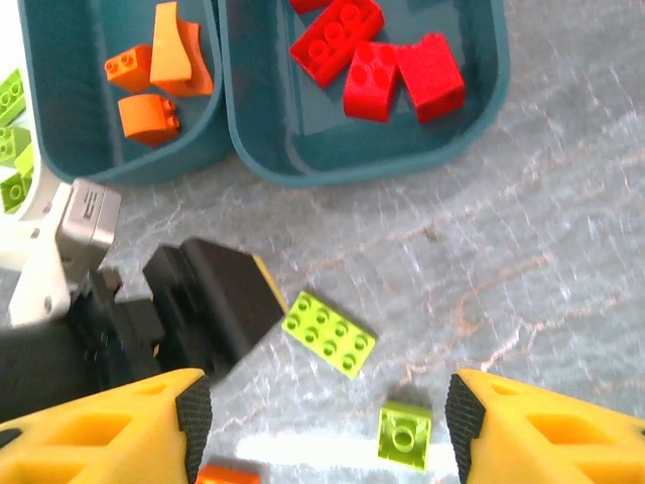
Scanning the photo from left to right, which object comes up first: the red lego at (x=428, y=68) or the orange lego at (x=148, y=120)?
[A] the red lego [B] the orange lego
B
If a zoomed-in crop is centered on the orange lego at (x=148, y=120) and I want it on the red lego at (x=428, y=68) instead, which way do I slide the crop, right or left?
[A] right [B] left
A
